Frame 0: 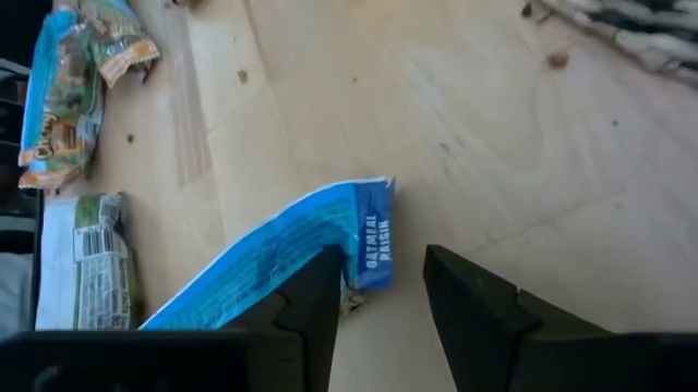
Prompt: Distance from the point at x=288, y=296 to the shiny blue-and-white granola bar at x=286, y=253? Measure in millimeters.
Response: About 36 millimeters

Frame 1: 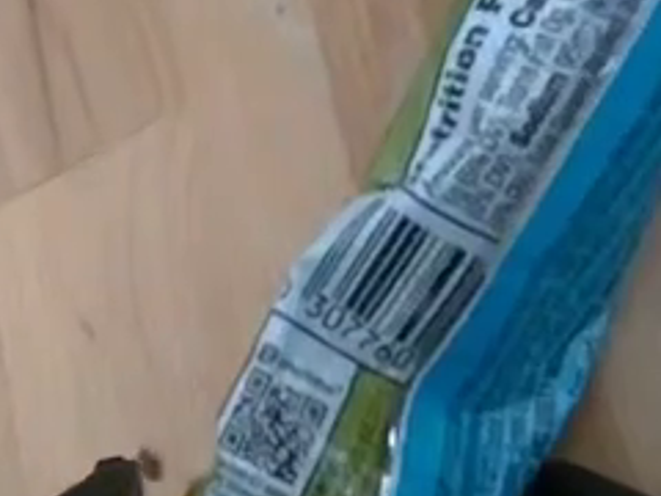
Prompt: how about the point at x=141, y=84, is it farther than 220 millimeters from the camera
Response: No

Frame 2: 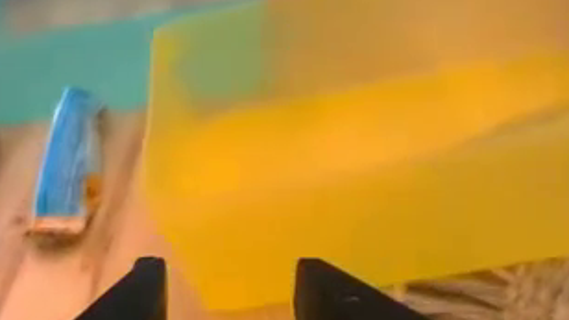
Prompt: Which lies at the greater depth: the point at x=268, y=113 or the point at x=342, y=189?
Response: The point at x=268, y=113

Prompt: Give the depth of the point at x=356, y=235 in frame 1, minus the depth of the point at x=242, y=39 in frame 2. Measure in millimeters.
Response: -282 millimeters

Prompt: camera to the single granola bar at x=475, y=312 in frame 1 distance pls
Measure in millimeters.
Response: About 88 millimeters

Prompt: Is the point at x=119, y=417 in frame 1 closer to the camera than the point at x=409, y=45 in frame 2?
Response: Yes

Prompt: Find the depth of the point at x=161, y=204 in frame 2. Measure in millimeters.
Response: About 218 millimeters

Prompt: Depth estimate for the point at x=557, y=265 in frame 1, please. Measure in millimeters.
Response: About 90 millimeters

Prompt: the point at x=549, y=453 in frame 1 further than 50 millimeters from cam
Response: Yes

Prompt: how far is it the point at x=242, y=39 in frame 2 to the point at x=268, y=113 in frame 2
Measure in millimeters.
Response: About 48 millimeters

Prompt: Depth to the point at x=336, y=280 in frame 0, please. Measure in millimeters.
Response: About 86 millimeters

